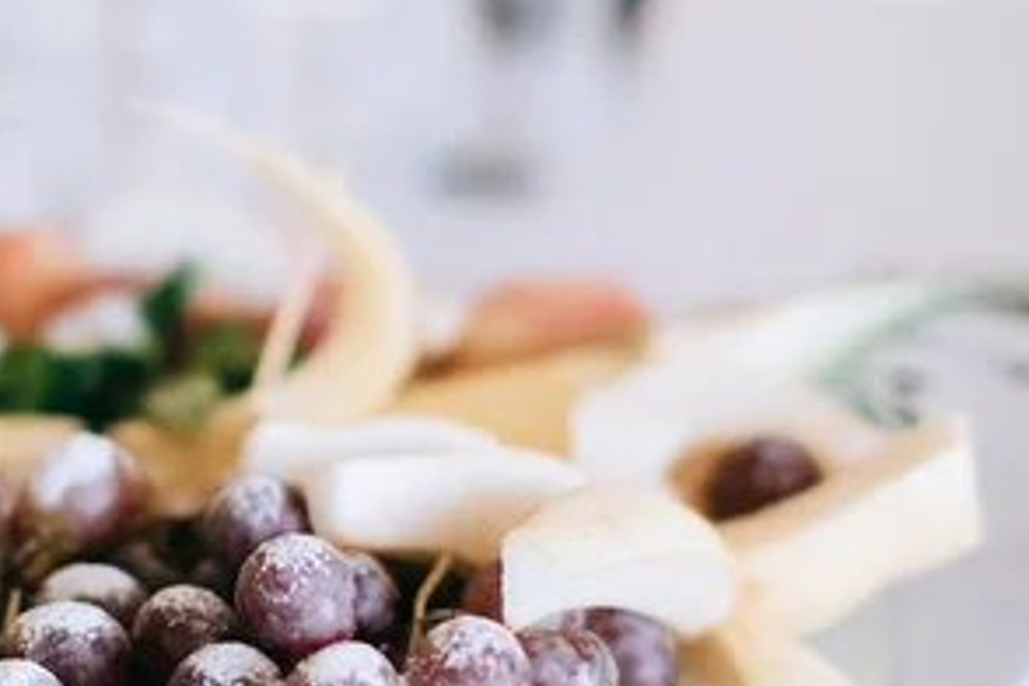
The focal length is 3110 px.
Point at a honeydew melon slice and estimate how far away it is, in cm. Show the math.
Pixel: (617, 561)
Opposite edges: (502, 554), (733, 568)
Size in the image = sqrt((733 - 502)**2 + (568 - 554)**2) = 231 px
Physical size ~ 4.0 cm
Depth = focal length * physical size / size in the image = 3110 * 4.0 / 231 = 53.9 cm
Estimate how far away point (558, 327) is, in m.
0.699
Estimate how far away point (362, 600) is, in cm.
53.4
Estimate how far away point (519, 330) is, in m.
0.698
